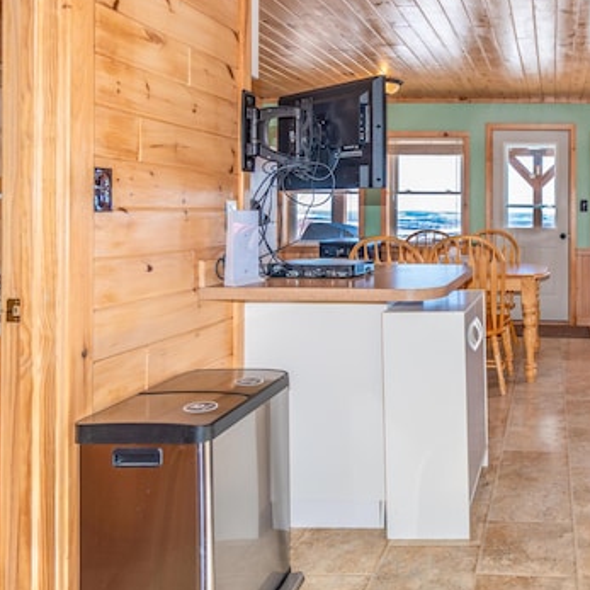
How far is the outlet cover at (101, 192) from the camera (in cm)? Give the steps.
Edge pixels: (103, 167), (103, 212)
True size ≈ 10.1 cm
Apparent size = 212 − 167 = 45 px
Focal length ≈ 790 px
Depth = focal length × true size ÷ apparent size = 790 × 10.1 ÷ 45 = 177.3 cm
